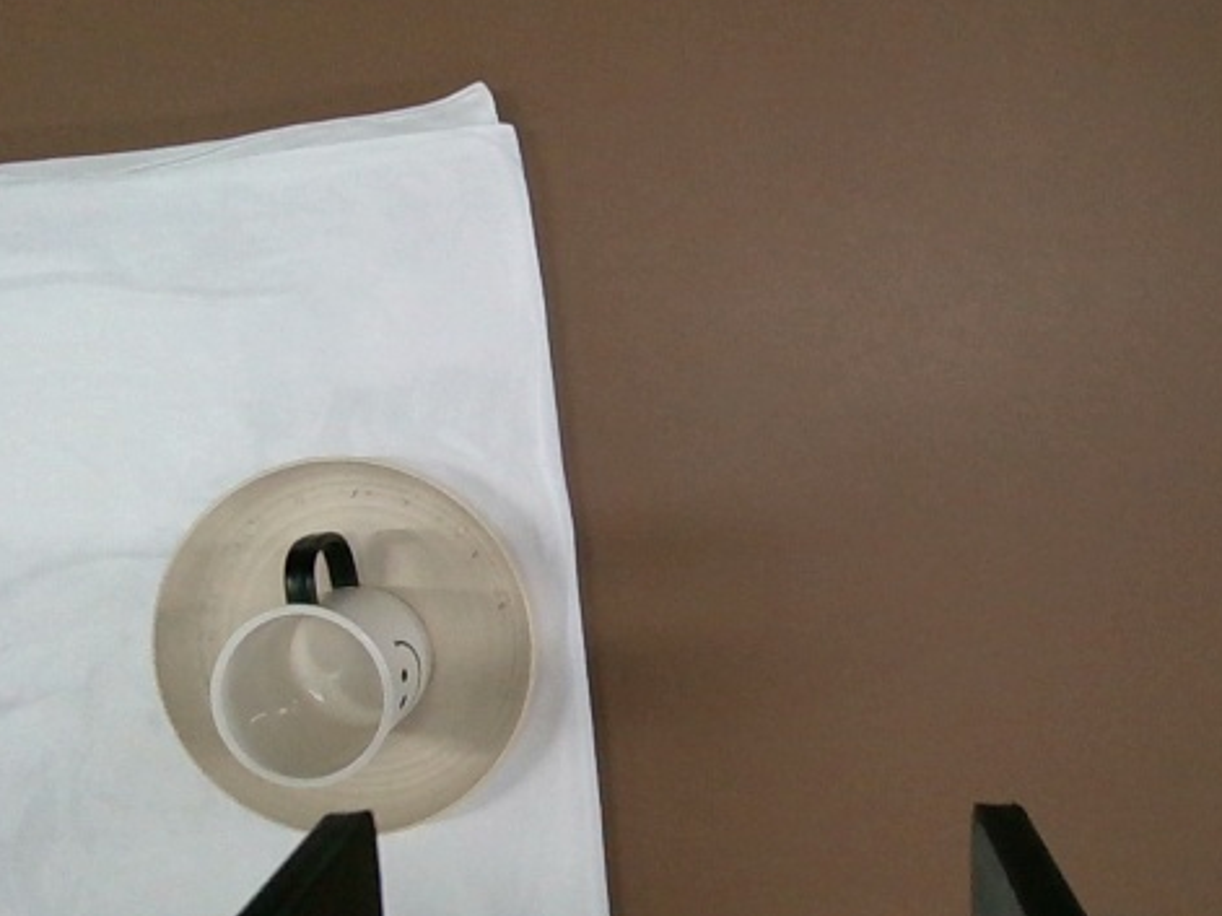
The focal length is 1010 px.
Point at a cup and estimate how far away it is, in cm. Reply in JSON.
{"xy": [317, 675], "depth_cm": 61.1}
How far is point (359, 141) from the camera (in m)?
0.600
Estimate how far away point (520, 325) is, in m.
0.603
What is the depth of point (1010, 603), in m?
0.608
